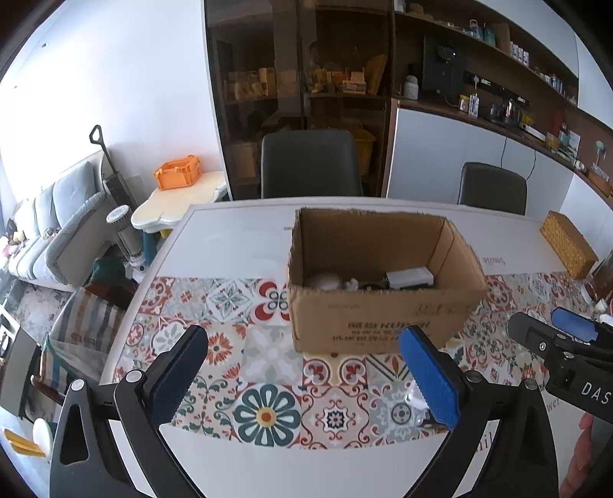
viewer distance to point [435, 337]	27.6 cm
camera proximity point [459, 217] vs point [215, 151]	point [459, 217]
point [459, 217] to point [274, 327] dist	59.3 cm
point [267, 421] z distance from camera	25.6 cm
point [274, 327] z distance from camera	36.4 cm
